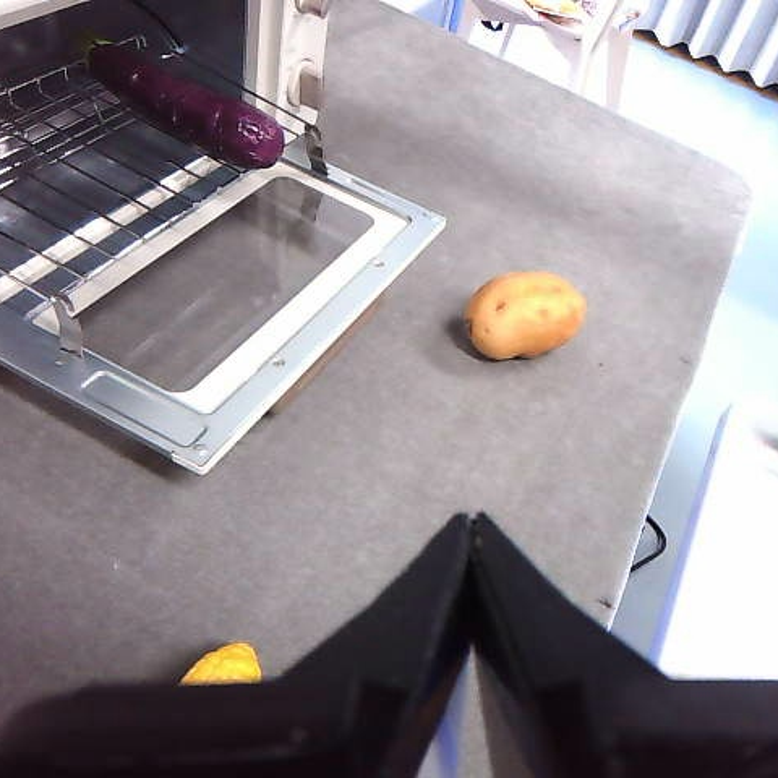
the eggplant @ 183,104 up/down offset (gripper frame)	3.0 inches up
L/R offset from the gripper to the eggplant @ 183,104	7.1 inches to the left
lateral gap from the gripper to the potato @ 525,313	1.5 inches to the right
the potato @ 525,313 ahead of fingertips along the gripper's pointing direction	15.8 inches
the eggplant @ 183,104 depth value	18.3 inches
